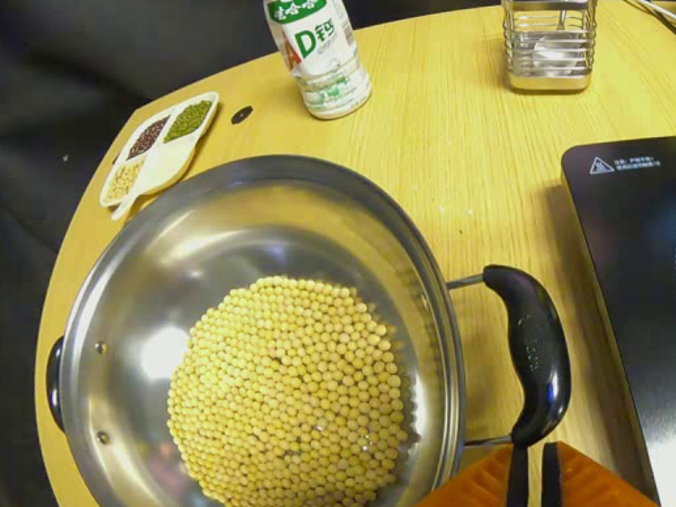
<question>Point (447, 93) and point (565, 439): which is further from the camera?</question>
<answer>In this photo, of point (447, 93) and point (565, 439), the more distant one is point (447, 93).</answer>
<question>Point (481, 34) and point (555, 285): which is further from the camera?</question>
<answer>In this photo, of point (481, 34) and point (555, 285), the more distant one is point (481, 34).</answer>
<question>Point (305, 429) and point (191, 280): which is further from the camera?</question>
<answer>In this photo, of point (305, 429) and point (191, 280), the more distant one is point (191, 280).</answer>
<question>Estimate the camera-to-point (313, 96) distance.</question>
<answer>Point (313, 96) appears at a camera distance of 37.1 cm.</answer>
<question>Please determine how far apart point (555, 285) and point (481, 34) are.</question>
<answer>The straight-line distance between point (555, 285) and point (481, 34) is 36.0 cm.</answer>
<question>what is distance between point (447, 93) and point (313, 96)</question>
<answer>Point (447, 93) and point (313, 96) sit about 12.6 cm from each other.</answer>
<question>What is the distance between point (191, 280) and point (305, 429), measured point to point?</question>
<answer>The segment joining point (191, 280) and point (305, 429) has a length of 14.5 cm.</answer>
